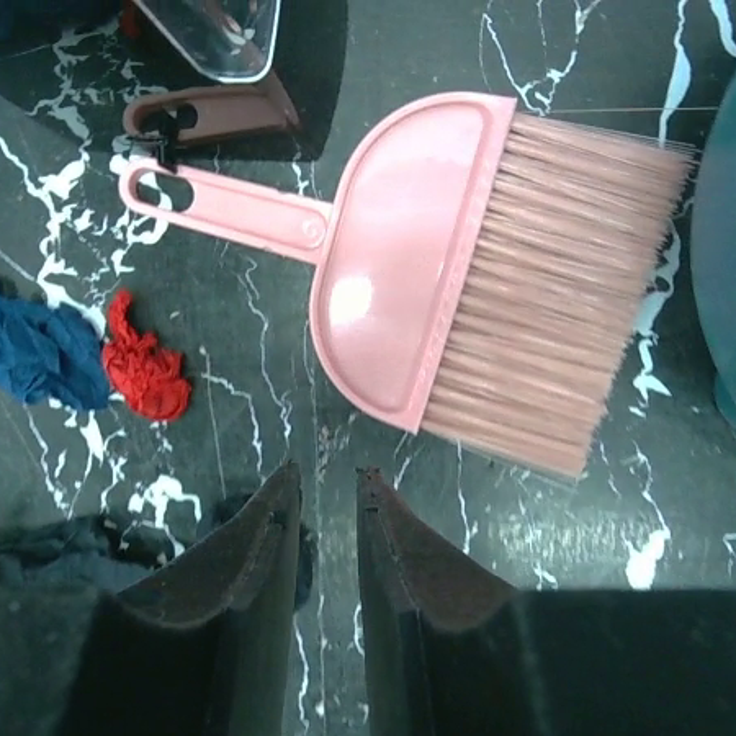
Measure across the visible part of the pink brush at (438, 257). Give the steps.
Real size ~ 19.1 cm
Opposite edges: (127, 166), (634, 315)
Size in pixels = sqrt((634 - 127)**2 + (315 - 166)**2) = 528 px
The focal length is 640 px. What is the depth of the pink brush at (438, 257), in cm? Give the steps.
Distance = focal length * real size / size in pixels = 640 * 19.1 / 528 = 23.2 cm
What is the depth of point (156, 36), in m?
0.233
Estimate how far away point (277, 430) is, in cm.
25.3
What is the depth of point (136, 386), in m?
0.240
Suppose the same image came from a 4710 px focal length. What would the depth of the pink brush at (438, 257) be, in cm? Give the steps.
Distance = focal length * real size / size in pixels = 4710 * 19.1 / 528 = 170.4 cm
